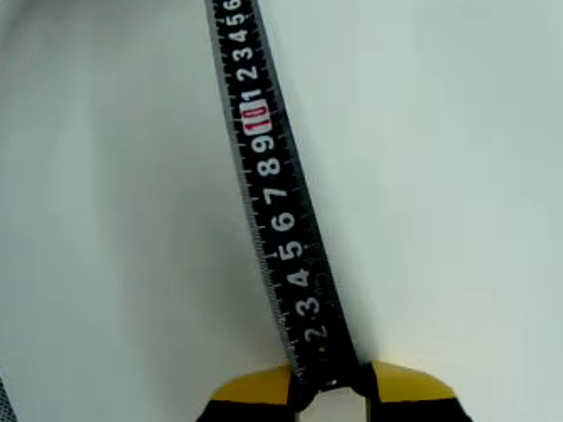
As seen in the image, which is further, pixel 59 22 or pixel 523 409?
pixel 59 22

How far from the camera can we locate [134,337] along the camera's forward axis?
0.483 ft

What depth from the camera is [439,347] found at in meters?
0.120

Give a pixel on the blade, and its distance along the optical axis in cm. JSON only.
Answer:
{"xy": [260, 128], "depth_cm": 12.0}

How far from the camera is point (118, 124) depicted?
159mm

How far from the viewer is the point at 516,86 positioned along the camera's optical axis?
0.396 feet

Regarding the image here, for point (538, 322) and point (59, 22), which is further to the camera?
point (59, 22)

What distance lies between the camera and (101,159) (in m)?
0.159

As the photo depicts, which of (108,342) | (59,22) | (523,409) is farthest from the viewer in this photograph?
(59,22)

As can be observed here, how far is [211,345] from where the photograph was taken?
0.454ft

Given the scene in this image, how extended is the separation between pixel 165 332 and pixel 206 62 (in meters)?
0.121

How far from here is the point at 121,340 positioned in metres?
0.149

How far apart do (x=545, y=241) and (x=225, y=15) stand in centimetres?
16.2

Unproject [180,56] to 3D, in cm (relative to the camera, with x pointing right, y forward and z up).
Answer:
(-5.1, 15.5, 7.3)

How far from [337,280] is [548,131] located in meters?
0.111

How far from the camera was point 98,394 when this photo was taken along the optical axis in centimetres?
15.1

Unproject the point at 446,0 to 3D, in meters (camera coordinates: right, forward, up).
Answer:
(0.073, 0.130, 0.099)

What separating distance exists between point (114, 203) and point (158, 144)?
1.37 inches
